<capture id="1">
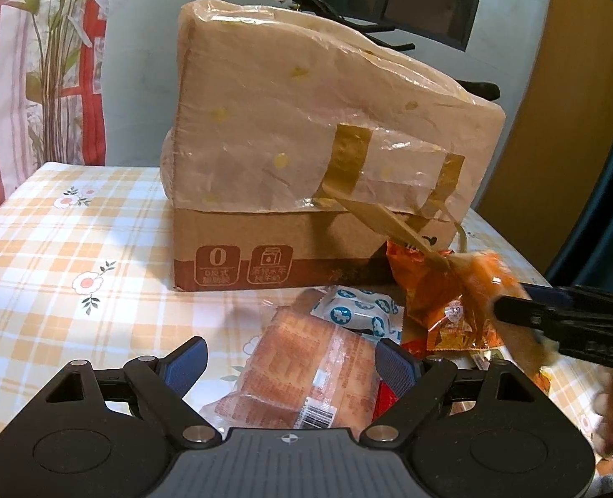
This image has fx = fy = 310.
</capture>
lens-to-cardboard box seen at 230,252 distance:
242 millimetres.
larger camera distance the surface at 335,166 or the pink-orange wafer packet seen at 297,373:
The surface at 335,166.
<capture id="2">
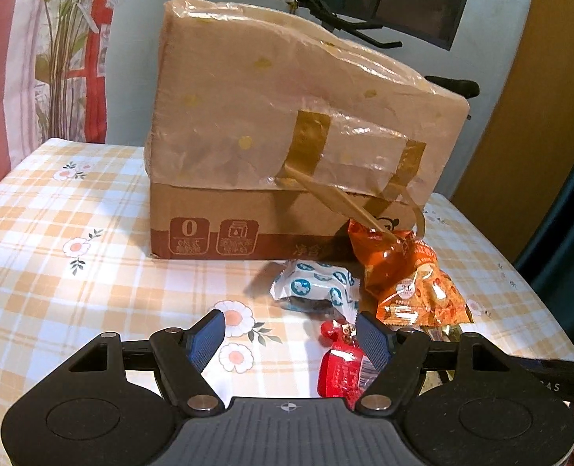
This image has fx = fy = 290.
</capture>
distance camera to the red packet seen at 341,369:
211 millimetres.
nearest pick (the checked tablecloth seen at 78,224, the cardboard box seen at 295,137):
The cardboard box.
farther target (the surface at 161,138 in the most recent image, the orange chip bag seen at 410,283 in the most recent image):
The orange chip bag seen at 410,283 in the most recent image.
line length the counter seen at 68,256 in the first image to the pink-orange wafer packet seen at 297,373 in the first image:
255 millimetres.
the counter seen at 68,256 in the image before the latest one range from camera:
247 millimetres.
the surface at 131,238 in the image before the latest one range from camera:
295 millimetres.
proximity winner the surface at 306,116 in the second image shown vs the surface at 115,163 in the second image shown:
The surface at 306,116 in the second image shown.
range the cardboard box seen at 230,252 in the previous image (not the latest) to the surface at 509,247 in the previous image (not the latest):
565 millimetres.
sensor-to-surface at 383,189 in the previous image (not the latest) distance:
249 millimetres.
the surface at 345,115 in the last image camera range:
219 millimetres.
